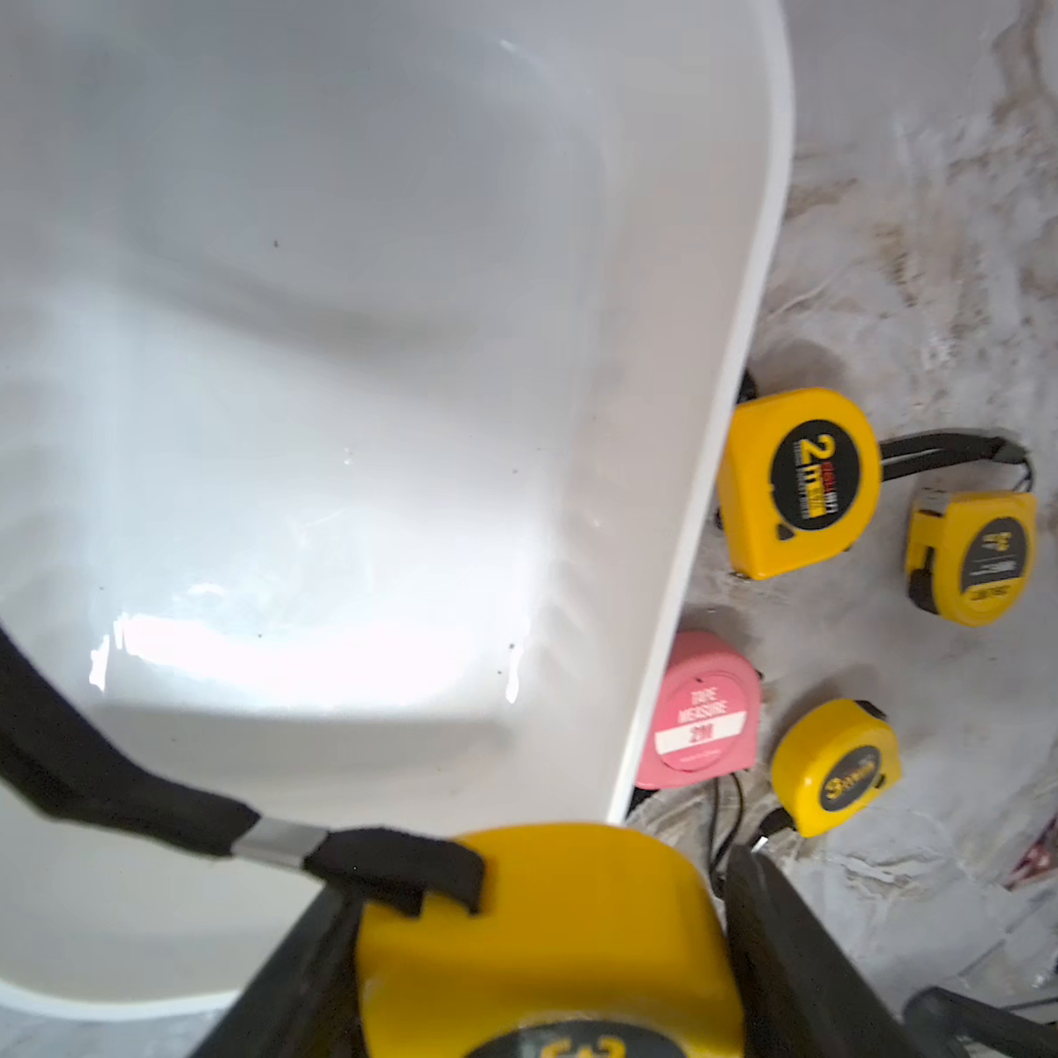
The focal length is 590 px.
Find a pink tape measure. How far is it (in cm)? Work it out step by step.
Pixel: (701, 743)
Endpoints: (692, 784), (729, 646)
Span in pixels = sqrt((729 - 692)^2 + (784 - 646)^2) = 143 px
Physical span: about 5.7 cm
Depth = focal length * physical span / span in pixels = 590 * 5.7 / 143 = 23.5 cm
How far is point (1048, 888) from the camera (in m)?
0.428
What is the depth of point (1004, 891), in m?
0.407
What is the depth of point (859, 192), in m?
0.205
